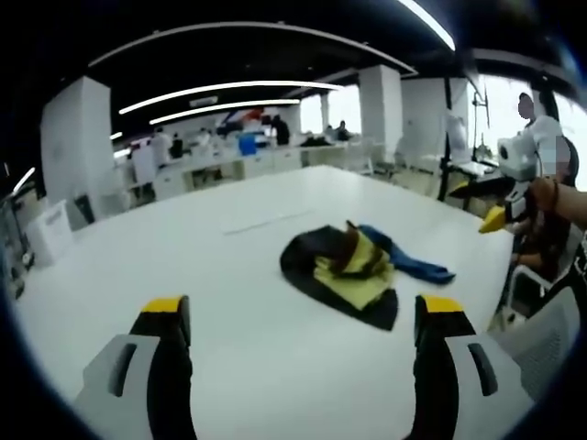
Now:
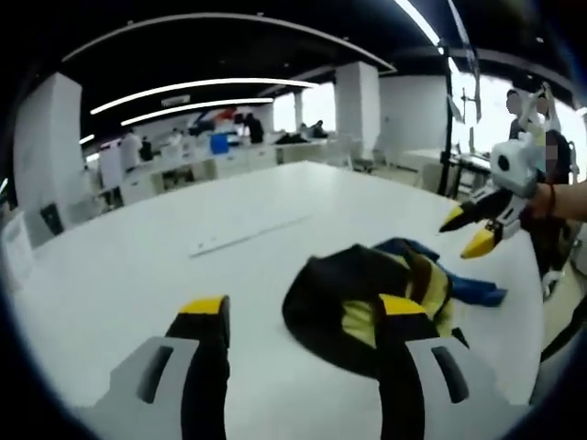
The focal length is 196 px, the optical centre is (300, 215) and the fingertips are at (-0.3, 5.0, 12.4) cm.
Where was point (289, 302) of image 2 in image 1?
[284, 257]
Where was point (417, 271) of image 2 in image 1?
[349, 237]
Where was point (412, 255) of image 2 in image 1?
[350, 228]
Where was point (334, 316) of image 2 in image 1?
[310, 268]
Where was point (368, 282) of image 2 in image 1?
[329, 247]
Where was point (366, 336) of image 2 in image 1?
[326, 281]
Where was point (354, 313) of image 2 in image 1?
[321, 265]
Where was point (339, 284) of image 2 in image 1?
[313, 247]
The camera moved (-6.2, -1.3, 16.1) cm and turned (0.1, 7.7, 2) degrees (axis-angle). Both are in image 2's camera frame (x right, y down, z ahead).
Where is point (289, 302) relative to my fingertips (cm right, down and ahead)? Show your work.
Match in image 1: (284, 257)
Lens distortion: too large to triangulate
Depth by eye ≈ 19.5 cm
Right of the camera ≈ -1.1 cm
Down from the camera ≈ 9.3 cm
Offset = (right, down, depth) − fingertips = (-1.1, 9.3, 19.5) − (-0.3, 5.0, 12.4) = (-0.8, 4.3, 7.1) cm
If I closed now, would that point be between the fingertips? no
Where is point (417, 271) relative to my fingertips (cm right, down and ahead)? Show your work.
Match in image 1: (349, 237)
Lens distortion: too large to triangulate
Depth by eye ≈ 14.1 cm
Right of the camera ≈ 10.1 cm
Down from the camera ≈ 4.8 cm
Offset = (right, down, depth) − fingertips = (10.1, 4.8, 14.1) − (-0.3, 5.0, 12.4) = (10.4, -0.2, 1.7) cm
If I closed now, would that point be between the fingertips? no
